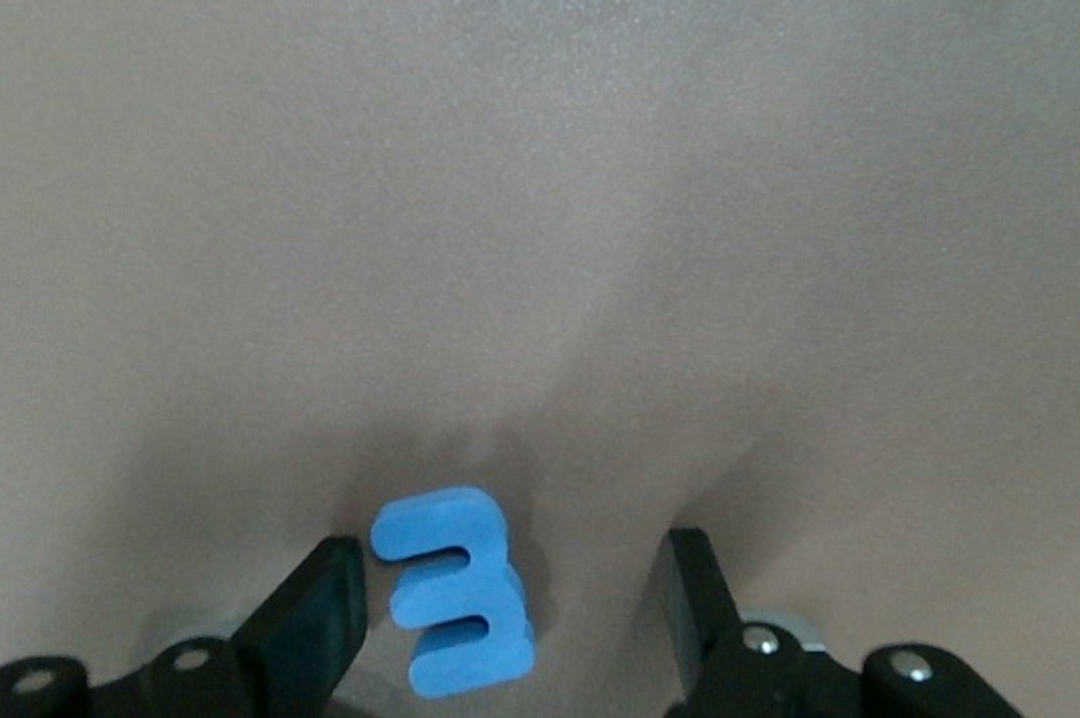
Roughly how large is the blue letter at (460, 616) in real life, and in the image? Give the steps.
True span: about 3.8 cm
Opposite edges: (428, 494), (480, 688)
Apparent span = sqrt((480 - 428)^2 + (688 - 494)^2) = 201 px
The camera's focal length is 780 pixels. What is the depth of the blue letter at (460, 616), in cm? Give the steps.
Distance from the camera = focal length * true span / apparent span = 780 * 3.8 / 201 = 14.7 cm
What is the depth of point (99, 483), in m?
0.149
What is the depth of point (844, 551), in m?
0.153
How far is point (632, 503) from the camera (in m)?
0.152
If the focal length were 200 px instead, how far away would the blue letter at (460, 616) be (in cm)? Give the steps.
Distance from the camera = focal length * true span / apparent span = 200 * 3.8 / 201 = 3.8 cm
